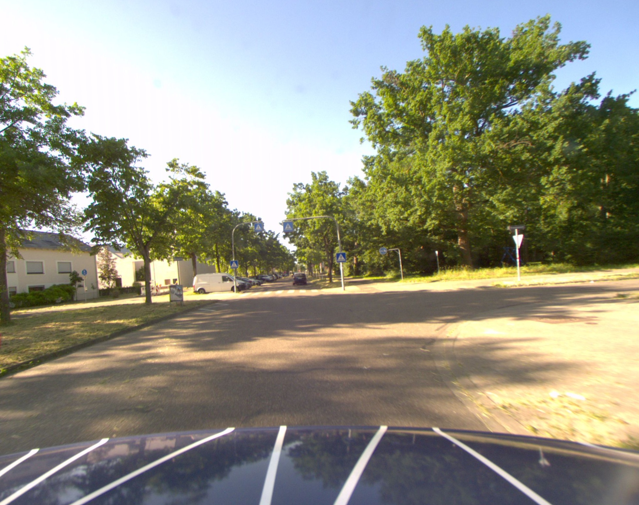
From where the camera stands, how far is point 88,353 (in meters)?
6.52

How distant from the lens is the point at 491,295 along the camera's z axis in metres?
14.1

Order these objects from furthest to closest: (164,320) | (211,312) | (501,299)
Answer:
(211,312), (501,299), (164,320)

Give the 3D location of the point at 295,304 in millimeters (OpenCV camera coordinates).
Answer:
(-1281, 2645, 14750)

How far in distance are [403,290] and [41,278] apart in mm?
40521

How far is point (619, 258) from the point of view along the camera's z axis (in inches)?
1057

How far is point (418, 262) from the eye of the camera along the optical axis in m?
34.7

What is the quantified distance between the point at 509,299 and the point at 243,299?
15.0 m

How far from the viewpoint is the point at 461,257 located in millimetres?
30747

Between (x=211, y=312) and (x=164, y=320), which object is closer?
(x=164, y=320)

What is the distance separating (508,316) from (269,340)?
7.14 meters

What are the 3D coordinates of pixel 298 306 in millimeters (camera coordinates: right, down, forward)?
(-1055, 2575, 13902)

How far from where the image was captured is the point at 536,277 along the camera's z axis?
20.9m

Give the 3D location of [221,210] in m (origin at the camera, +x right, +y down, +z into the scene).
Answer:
(-10.52, -4.44, 30.73)

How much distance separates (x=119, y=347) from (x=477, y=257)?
5159 cm

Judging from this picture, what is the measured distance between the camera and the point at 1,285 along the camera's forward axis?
10391mm

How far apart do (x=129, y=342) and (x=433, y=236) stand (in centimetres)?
3042

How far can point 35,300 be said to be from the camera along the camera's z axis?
28358mm

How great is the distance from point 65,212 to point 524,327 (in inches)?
1024

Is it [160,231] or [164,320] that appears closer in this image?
[164,320]

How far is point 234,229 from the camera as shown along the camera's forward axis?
32.1 metres

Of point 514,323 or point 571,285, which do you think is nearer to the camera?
point 514,323

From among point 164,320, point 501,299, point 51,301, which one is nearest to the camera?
point 164,320
